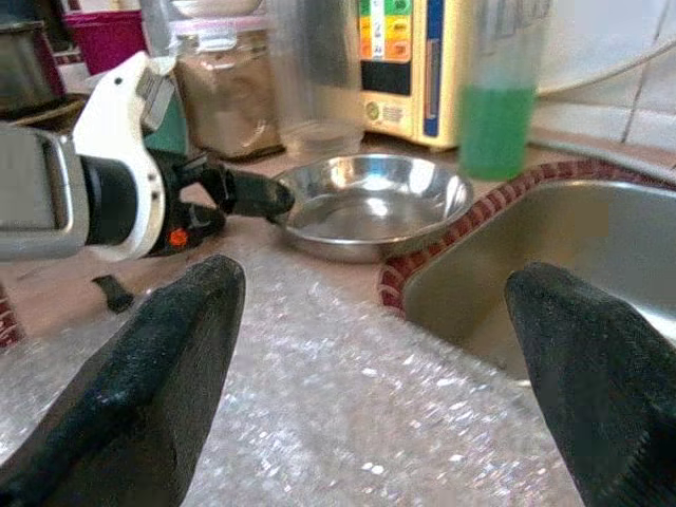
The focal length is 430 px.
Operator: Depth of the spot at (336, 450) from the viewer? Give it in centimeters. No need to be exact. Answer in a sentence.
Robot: The distance between the lens and the spot at (336, 450) is 15 cm.
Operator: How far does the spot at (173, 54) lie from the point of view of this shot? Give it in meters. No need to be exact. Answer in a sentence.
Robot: From the viewpoint of this photo, the spot at (173, 54) is 0.46 m away.
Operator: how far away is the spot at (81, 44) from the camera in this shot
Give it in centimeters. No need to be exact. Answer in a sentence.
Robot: In camera coordinates, the spot at (81, 44) has a depth of 59 cm.
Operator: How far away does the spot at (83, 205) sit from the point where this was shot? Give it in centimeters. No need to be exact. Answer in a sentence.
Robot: In camera coordinates, the spot at (83, 205) has a depth of 21 cm.
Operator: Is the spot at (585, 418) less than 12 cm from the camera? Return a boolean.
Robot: true
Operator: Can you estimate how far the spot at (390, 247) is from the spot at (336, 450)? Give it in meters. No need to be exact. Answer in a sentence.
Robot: Measured in 3D, the distance from the spot at (336, 450) to the spot at (390, 247) is 0.15 m.
